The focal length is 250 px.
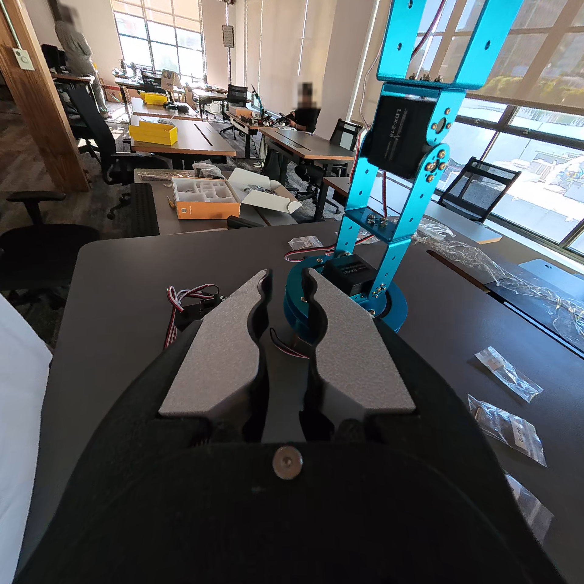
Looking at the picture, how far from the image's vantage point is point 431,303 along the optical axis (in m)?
0.371

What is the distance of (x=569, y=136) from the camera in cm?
234.8

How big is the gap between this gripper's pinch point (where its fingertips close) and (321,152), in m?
2.786

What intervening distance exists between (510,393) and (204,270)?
401 millimetres

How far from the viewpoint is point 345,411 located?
0.067m

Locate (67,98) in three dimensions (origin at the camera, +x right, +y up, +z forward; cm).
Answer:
(-322.3, 277.9, 351.1)

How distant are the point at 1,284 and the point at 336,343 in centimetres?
155.3

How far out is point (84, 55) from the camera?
428.0cm

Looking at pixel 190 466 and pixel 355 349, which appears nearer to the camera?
pixel 190 466

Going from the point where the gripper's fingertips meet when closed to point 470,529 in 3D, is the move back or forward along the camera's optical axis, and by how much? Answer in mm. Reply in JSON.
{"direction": "back", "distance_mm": 111}

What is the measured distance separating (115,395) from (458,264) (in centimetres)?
56.0

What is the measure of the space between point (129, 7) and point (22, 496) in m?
8.223

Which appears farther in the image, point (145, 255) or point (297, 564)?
point (145, 255)

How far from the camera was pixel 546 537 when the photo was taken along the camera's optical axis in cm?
17.8

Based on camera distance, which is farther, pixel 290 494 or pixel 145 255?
pixel 145 255

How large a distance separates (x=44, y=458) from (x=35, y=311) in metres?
1.812

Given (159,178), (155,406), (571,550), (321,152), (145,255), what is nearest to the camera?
(155,406)

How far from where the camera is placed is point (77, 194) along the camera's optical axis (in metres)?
2.654

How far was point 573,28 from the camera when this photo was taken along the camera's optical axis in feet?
7.161

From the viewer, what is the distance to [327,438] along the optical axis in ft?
0.682

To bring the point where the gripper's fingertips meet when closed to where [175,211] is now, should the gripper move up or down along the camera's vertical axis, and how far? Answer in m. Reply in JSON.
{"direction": "up", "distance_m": 0.381}

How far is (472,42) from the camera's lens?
0.112 metres

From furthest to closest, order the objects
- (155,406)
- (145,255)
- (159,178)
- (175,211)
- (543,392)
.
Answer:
(159,178)
(175,211)
(145,255)
(543,392)
(155,406)

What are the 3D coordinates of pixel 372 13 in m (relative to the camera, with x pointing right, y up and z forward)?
(1.170, 4.069, 3.577)

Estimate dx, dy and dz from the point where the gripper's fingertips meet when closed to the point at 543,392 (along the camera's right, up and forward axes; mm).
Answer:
(284, -126, 123)

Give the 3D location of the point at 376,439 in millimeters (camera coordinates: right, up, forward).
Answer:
(21, -37, 61)

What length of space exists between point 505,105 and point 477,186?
4.783ft
